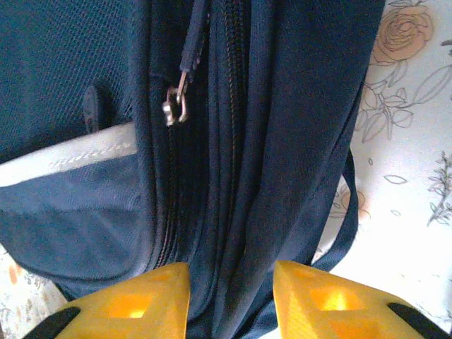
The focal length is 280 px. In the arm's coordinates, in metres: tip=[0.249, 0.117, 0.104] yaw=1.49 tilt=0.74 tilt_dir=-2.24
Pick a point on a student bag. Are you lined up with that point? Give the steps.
Student bag: at (296, 106)
Going straight down, the gripper lands at: (262, 255)
Offset right in the picture ≈ 0.011 m
Offset up in the picture ≈ 0.059 m
Picture right, in the arm's axes = (cos(yaw), sin(yaw)) = (cos(1.49), sin(1.49)) = (0.081, 0.997)
Picture up, in the arm's axes = (-sin(yaw), cos(yaw)) = (-0.997, 0.081)
Move = offset right × picture right + offset up × picture up = 0.011 × (0.081, 0.997) + 0.059 × (-0.997, 0.081) = (-0.058, 0.016) m
Target = tip + move = (0.249, 0.117) + (-0.058, 0.016) = (0.191, 0.133) m
Length of the move = √((-0.058)² + 0.016²) = 0.060 m
Lined up (within 0.02 m)? 0.060 ≥ 0.02, so no
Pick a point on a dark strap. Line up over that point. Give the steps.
Dark strap: at (346, 226)
Going straight down, the gripper lands at: (262, 255)
Offset right in the picture ≈ 0.015 m
Offset up in the picture ≈ -0.001 m
Picture right, in the arm's axes = (cos(yaw), sin(yaw)) = (cos(1.49), sin(1.49)) = (0.081, 0.997)
Picture up, in the arm's axes = (-sin(yaw), cos(yaw)) = (-0.997, 0.081)
Move = offset right × picture right + offset up × picture up = 0.015 × (0.081, 0.997) + (-0.001) × (-0.997, 0.081) = (0.002, 0.015) m
Target = tip + move = (0.249, 0.117) + (0.002, 0.015) = (0.251, 0.132) m
Length of the move = √(0.002² + 0.015²) = 0.015 m
Lined up before the move (within 0.02 m)? 0.015 < 0.02, so yes
